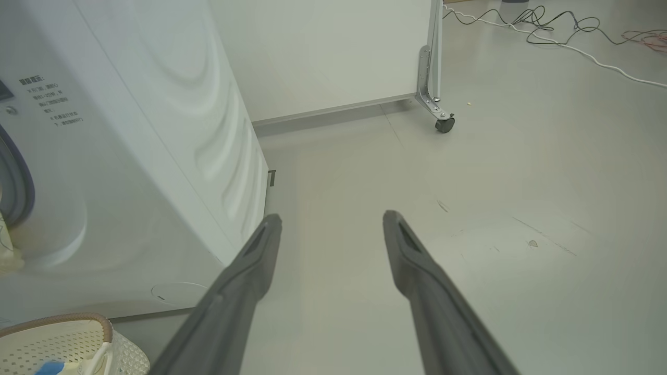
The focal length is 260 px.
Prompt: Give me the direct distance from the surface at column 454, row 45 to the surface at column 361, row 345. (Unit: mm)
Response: 1615mm

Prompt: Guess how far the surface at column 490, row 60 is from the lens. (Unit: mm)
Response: 1234mm

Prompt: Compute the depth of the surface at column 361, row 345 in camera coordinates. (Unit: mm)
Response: 447mm

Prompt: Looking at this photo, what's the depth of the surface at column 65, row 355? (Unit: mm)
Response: 431mm

